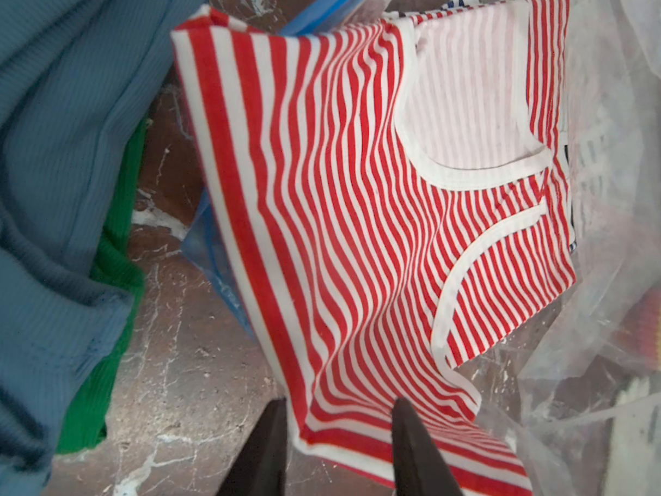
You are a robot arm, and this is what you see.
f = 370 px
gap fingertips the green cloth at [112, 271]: 9.9 cm
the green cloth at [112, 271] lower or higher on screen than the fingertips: higher
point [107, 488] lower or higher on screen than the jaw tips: lower
